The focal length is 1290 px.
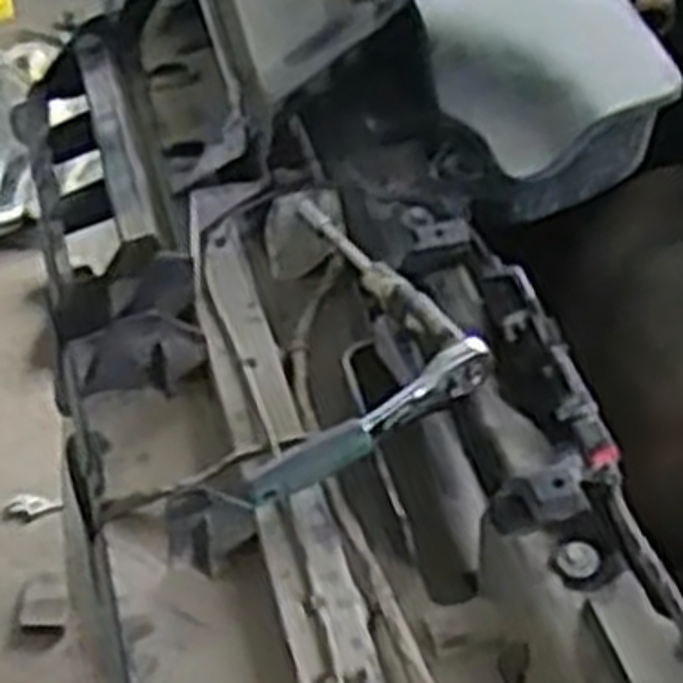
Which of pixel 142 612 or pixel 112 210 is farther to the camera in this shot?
pixel 112 210

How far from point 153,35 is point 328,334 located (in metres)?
0.305

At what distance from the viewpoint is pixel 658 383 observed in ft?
2.874

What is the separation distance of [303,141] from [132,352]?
8.56 inches

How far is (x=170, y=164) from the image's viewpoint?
2.722 ft

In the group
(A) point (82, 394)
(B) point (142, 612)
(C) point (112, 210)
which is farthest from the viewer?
(C) point (112, 210)

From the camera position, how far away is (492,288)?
721 mm

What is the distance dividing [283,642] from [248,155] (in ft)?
1.129

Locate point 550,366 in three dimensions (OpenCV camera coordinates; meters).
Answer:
(0.111, 0.014, 0.686)

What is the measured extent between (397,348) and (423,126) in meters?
0.141

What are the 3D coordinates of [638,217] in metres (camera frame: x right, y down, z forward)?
(0.224, -0.092, 0.988)

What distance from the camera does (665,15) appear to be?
0.995m

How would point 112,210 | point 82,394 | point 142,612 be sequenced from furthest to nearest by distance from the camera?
point 112,210, point 82,394, point 142,612

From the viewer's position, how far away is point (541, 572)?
591mm

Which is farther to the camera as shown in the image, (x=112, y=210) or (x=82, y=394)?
(x=112, y=210)

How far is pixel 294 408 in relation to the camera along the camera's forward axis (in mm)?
700

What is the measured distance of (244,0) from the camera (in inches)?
35.13

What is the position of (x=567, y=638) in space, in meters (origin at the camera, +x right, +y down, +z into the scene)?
(0.101, 0.132, 0.568)

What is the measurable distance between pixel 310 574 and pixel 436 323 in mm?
160

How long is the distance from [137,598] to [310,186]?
31.9 centimetres

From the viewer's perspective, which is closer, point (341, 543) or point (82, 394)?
point (341, 543)

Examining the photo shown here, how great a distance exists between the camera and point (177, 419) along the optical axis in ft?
2.329

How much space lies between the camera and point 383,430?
654 millimetres
